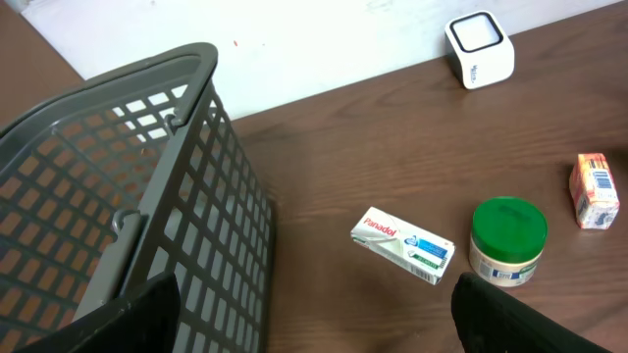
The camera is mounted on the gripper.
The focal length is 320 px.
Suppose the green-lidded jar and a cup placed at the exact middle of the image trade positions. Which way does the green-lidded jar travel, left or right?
left
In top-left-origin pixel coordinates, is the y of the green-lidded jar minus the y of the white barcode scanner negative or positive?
positive
